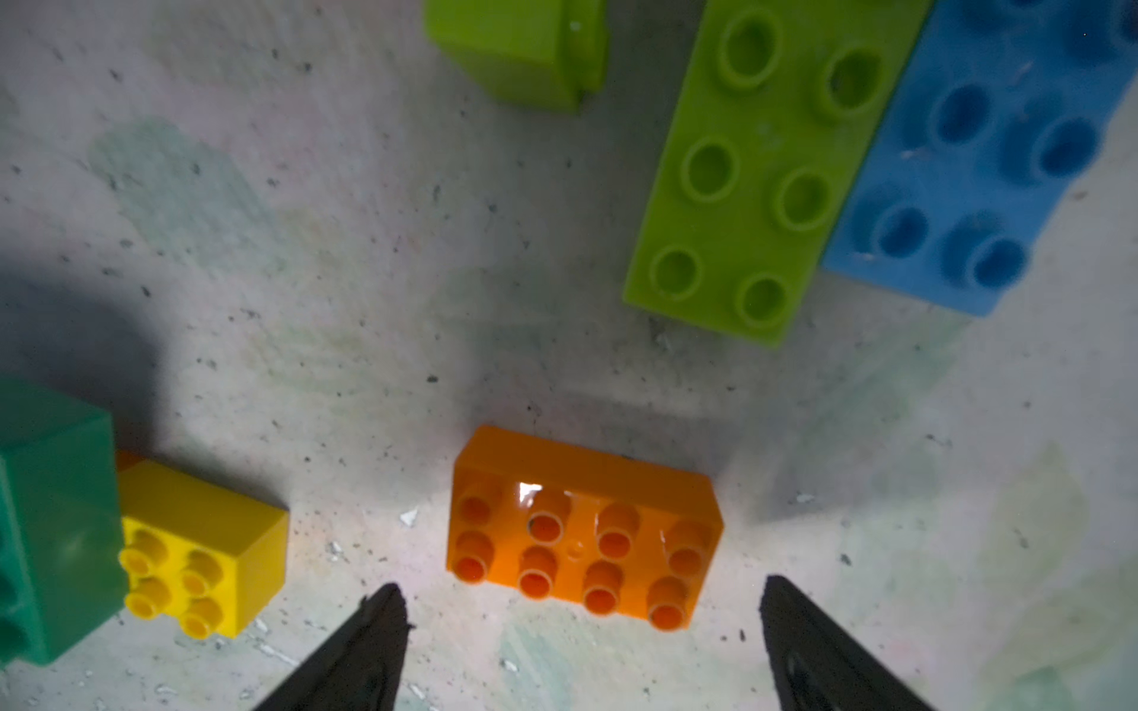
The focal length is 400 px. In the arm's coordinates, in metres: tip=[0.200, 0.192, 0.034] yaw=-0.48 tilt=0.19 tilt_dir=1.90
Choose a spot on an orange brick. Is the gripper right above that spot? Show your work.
Orange brick: at (575, 524)
Where the gripper would land: (578, 584)
Error right in the picture ≈ -0.002 m
Error up in the picture ≈ 0.016 m
Picture right, in the arm's axes = (cos(yaw), sin(yaw)) = (cos(-0.48), sin(-0.48)) = (0.887, -0.462)
Picture up, in the arm's axes = (-sin(yaw), cos(yaw)) = (0.462, 0.887)
Move = error right · picture right + error up · picture up = -0.002 · (0.887, -0.462) + 0.016 · (0.462, 0.887) = (0.006, 0.015) m
New position = tip + move = (0.200, 0.192) + (0.006, 0.015) = (0.206, 0.207) m
Distance to move = √(0.006² + 0.015²) = 0.016 m
Lined up (within 0.02 m)? 0.016 < 0.02, so yes
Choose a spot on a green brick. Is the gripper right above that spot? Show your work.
Green brick: at (796, 67)
Where the gripper would land: (578, 584)
Error right in the picture ≈ 0.032 m
Error up in the picture ≈ 0.100 m
Picture right, in the arm's axes = (cos(yaw), sin(yaw)) = (cos(-0.48), sin(-0.48)) = (0.887, -0.462)
Picture up, in the arm's axes = (-sin(yaw), cos(yaw)) = (0.462, 0.887)
Move = error right · picture right + error up · picture up = 0.032 · (0.887, -0.462) + 0.100 · (0.462, 0.887) = (0.075, 0.074) m
New position = tip + move = (0.200, 0.192) + (0.075, 0.074) = (0.275, 0.266) m
Distance to move = √(0.075² + 0.074²) = 0.105 m
Lined up (within 0.02 m)? 0.105 ≥ 0.02, so no
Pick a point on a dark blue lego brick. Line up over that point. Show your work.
Dark blue lego brick: at (1017, 75)
Where the gripper would land: (578, 584)
Error right in the picture ≈ 0.064 m
Error up in the picture ≈ 0.099 m
Picture right, in the arm's axes = (cos(yaw), sin(yaw)) = (cos(-0.48), sin(-0.48)) = (0.887, -0.462)
Picture up, in the arm's axes = (-sin(yaw), cos(yaw)) = (0.462, 0.887)
Move = error right · picture right + error up · picture up = 0.064 · (0.887, -0.462) + 0.099 · (0.462, 0.887) = (0.103, 0.058) m
New position = tip + move = (0.200, 0.192) + (0.103, 0.058) = (0.303, 0.250) m
Distance to move = √(0.103² + 0.058²) = 0.118 m
Lined up already (within 0.02 m)? 0.118 ≥ 0.02, so no
